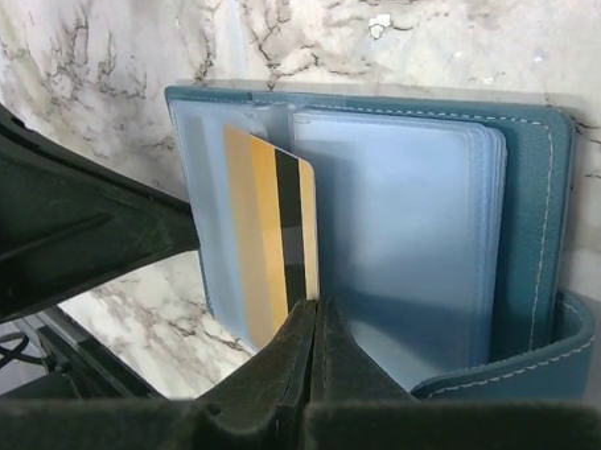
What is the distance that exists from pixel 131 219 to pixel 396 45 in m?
0.127

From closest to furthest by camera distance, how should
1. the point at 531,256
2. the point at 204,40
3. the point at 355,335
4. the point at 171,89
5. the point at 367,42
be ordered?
the point at 531,256
the point at 367,42
the point at 355,335
the point at 204,40
the point at 171,89

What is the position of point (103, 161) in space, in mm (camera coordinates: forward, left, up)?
(295, 108, 35)

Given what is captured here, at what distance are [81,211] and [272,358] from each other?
0.442 feet

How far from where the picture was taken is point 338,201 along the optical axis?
5.95 inches

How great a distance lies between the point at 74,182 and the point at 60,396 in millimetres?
320

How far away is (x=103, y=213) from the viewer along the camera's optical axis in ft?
0.675

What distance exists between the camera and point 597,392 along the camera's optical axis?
0.115 m

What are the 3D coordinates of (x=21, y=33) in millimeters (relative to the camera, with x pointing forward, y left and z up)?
(332, 170, 117)

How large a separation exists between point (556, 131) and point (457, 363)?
6.3cm

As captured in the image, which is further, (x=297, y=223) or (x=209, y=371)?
(x=209, y=371)

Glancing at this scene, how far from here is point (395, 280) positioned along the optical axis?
14.2cm

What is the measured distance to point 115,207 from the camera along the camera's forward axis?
0.206 metres

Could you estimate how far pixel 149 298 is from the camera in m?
0.305

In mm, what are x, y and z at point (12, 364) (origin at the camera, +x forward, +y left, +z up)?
(488, 263, -129)

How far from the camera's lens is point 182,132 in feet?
0.689

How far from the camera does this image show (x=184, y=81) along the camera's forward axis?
0.210 metres

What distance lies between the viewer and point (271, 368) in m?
0.093

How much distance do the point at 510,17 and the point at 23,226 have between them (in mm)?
180

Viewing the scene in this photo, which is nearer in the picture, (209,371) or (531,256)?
(531,256)

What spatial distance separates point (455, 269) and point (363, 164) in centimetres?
3.8

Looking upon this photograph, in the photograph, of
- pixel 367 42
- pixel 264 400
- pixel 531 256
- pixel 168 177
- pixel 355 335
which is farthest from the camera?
pixel 168 177

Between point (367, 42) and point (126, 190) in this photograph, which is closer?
point (367, 42)
